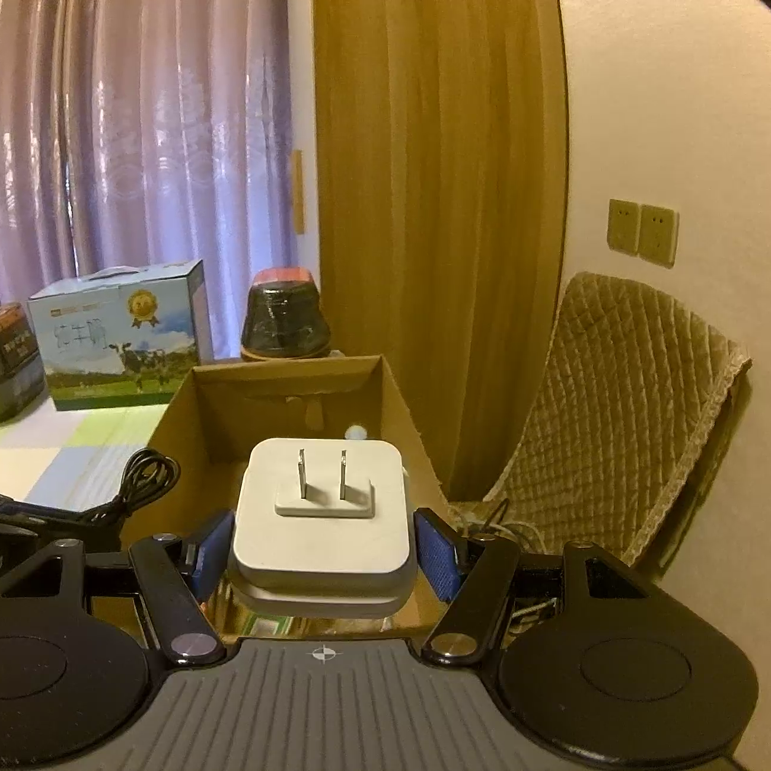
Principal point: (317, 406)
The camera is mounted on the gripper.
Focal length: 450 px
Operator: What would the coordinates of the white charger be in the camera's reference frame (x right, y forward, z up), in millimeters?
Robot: 0, 119, -35
